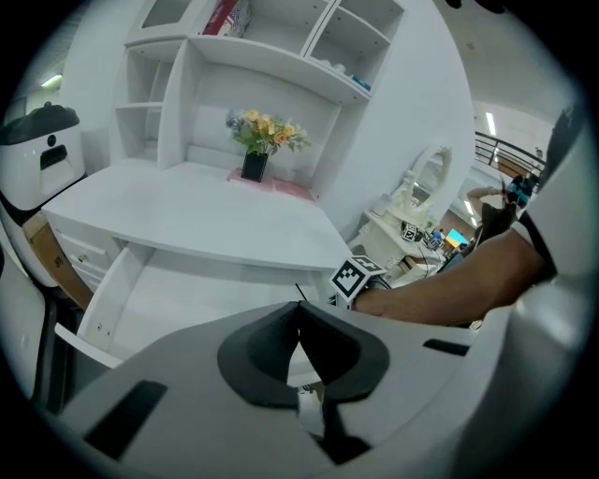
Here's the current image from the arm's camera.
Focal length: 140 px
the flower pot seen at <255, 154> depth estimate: 20.3 in
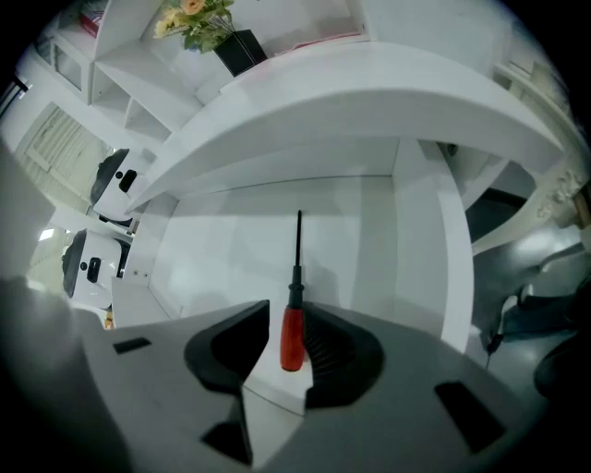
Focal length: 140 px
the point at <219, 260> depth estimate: 8.2 in
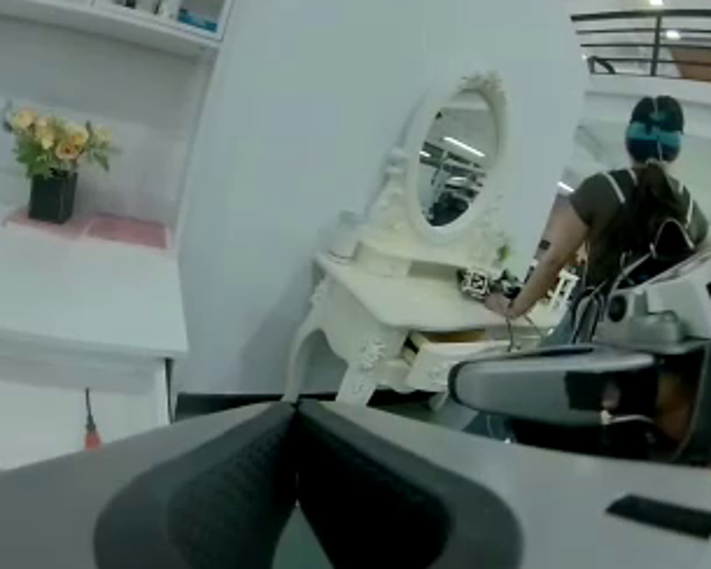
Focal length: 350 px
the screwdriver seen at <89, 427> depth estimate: 16.9 in
